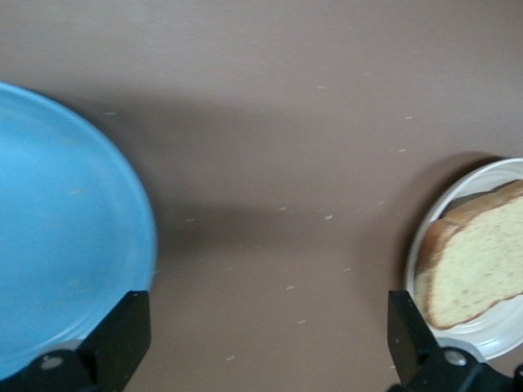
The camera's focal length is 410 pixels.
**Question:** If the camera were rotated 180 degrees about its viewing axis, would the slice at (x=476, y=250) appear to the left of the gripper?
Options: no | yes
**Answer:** yes

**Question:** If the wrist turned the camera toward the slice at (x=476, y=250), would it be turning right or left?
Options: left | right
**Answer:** right

